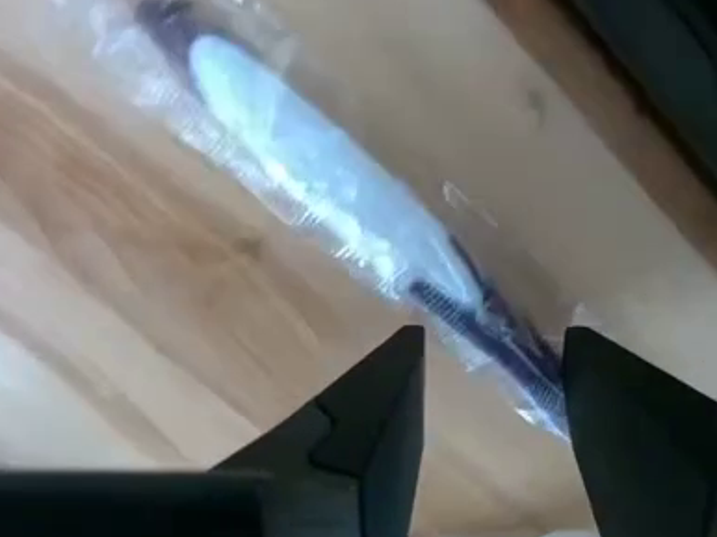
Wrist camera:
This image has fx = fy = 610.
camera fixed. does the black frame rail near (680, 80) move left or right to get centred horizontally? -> left
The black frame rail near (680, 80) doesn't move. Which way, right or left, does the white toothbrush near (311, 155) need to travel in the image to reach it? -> right
